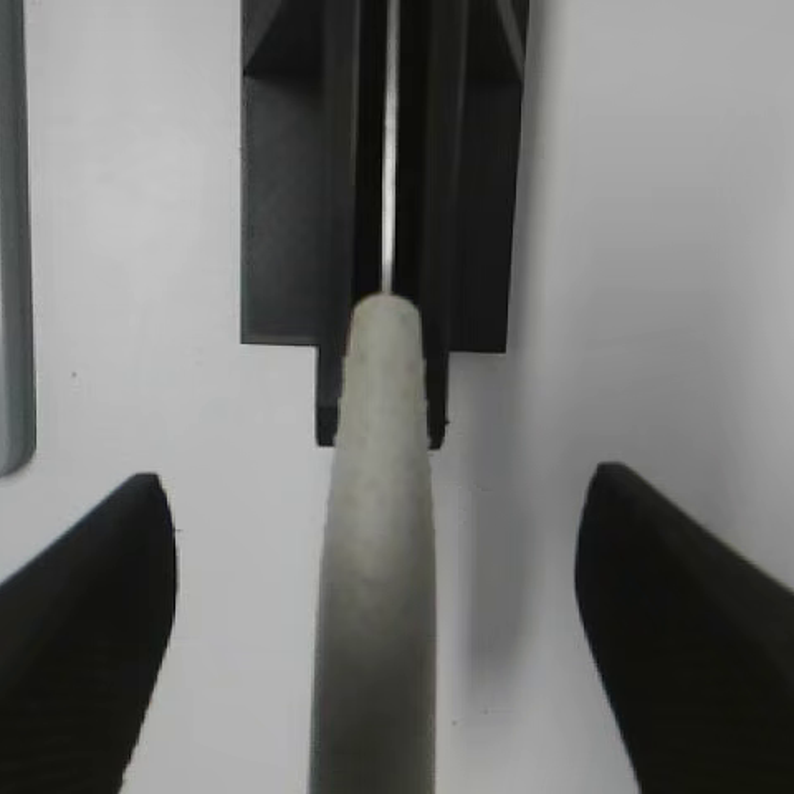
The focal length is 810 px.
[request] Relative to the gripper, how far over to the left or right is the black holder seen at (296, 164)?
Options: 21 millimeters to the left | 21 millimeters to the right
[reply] 21 millimeters to the left
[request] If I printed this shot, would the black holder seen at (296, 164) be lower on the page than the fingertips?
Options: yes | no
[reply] no
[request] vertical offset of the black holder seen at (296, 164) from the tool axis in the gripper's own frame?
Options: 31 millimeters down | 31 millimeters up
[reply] 31 millimeters up
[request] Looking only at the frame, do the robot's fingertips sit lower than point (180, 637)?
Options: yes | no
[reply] no
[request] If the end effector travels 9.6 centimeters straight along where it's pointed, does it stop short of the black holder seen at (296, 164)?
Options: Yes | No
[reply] Yes
